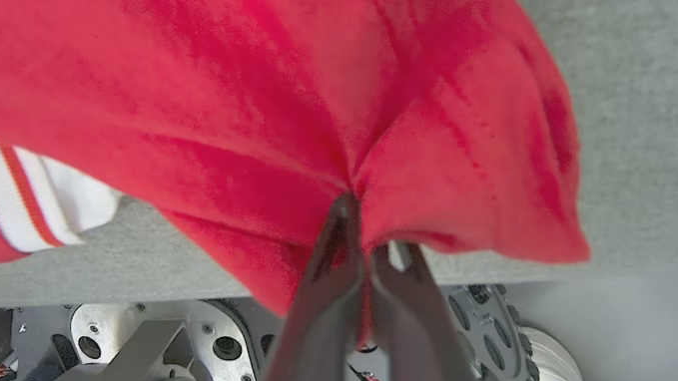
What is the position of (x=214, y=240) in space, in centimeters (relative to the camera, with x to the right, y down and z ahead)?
(-3.1, 1.2, 12.4)

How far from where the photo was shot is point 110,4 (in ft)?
0.329

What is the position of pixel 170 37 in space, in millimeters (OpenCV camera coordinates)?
(-35, -32, 102)

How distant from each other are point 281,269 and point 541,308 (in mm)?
438

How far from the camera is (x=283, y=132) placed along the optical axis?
0.107 metres

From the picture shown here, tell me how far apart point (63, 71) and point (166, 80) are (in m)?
0.023

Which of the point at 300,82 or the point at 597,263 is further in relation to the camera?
the point at 597,263

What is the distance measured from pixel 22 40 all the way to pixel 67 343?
0.434 m

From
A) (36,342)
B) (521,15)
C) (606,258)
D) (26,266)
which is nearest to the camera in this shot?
(521,15)

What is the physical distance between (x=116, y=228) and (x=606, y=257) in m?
0.144

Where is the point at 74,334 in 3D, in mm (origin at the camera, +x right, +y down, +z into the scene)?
(-235, 128, 443)

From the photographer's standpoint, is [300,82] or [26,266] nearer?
[300,82]

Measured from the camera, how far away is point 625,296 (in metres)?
0.482

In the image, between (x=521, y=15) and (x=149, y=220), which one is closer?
(x=521, y=15)

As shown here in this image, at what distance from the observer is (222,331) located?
1.395 ft

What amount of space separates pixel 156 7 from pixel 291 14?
0.028 meters

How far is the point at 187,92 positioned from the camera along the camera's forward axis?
105mm

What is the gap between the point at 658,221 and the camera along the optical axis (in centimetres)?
12.1

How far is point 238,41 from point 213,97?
0.043 ft

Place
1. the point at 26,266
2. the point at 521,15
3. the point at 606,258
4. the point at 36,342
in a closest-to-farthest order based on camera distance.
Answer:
1. the point at 521,15
2. the point at 606,258
3. the point at 26,266
4. the point at 36,342

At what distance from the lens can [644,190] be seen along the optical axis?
0.380ft

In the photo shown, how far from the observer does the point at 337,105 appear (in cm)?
10.3

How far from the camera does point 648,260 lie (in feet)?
0.421
